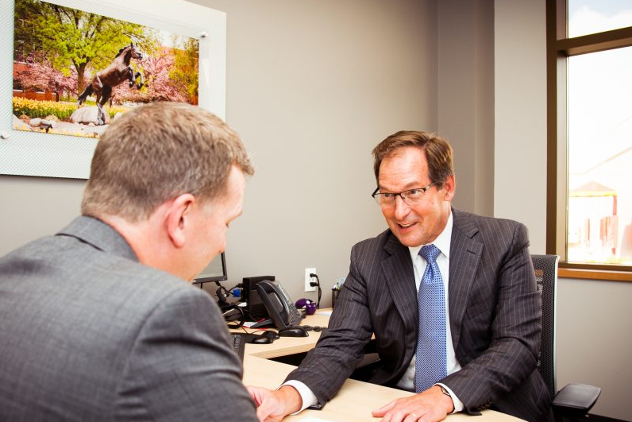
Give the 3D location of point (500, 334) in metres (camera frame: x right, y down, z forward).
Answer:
(0.53, 0.36, 1.68)

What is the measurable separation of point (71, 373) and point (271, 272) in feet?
8.13

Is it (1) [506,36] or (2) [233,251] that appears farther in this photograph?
(1) [506,36]

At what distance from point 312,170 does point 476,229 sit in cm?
160

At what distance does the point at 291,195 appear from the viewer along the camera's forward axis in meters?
3.23

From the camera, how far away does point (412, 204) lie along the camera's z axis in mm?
1803

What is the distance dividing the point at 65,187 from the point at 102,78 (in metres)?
0.48

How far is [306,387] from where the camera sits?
1.44 meters

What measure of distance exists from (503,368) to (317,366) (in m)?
0.50

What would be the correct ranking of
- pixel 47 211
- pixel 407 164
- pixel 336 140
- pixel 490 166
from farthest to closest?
pixel 490 166 > pixel 336 140 > pixel 47 211 > pixel 407 164

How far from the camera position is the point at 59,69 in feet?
7.44

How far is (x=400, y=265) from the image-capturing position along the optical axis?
1.85 metres

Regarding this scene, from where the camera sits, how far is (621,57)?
12.0ft

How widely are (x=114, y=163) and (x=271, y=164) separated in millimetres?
2268

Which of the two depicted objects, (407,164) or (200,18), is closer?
(407,164)

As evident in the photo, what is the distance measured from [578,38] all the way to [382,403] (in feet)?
10.1

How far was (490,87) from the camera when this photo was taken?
419 cm

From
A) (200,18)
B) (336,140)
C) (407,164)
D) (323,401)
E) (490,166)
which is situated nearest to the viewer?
(323,401)

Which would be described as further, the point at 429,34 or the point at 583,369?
the point at 429,34

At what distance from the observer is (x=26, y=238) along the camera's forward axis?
7.32 ft

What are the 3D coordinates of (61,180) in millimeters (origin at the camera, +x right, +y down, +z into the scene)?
(-1047, -128, 2337)

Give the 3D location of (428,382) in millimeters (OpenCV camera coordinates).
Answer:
(336, 515, 1732)

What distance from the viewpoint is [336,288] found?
3.34 metres
